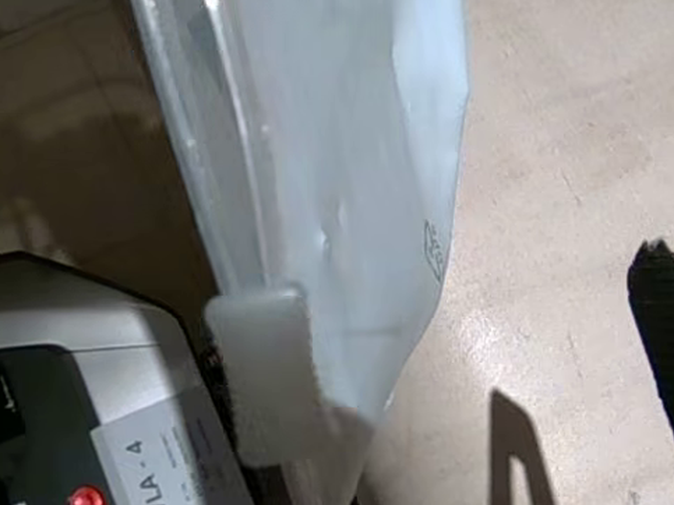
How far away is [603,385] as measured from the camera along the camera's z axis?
0.21 m

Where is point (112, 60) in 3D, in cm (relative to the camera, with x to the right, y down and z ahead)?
(-28.5, -24.1, 111.2)

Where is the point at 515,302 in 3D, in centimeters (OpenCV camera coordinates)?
(4.0, 1.1, 21.4)

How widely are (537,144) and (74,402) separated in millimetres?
564

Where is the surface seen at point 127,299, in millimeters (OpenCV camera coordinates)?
(-176, 38, 734)

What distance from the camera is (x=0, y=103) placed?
1075 millimetres

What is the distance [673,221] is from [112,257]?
871mm

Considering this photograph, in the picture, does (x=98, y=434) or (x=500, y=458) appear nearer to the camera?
(x=500, y=458)

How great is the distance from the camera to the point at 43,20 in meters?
1.12

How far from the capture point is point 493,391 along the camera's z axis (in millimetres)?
208

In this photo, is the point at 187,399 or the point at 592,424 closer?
the point at 592,424

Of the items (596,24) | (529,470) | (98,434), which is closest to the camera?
(529,470)

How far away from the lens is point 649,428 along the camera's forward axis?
0.677ft

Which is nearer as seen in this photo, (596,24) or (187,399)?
(596,24)

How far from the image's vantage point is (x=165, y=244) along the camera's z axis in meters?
1.03

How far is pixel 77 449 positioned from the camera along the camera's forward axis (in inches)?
27.32

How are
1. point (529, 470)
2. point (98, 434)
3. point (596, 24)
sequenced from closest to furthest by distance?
point (529, 470)
point (596, 24)
point (98, 434)

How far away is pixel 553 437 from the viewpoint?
205 mm

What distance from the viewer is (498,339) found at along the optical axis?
0.693ft

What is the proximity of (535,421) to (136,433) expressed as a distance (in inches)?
21.41

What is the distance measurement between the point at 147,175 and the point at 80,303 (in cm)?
35.7

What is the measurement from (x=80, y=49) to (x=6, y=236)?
0.26m

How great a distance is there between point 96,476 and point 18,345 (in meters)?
0.13
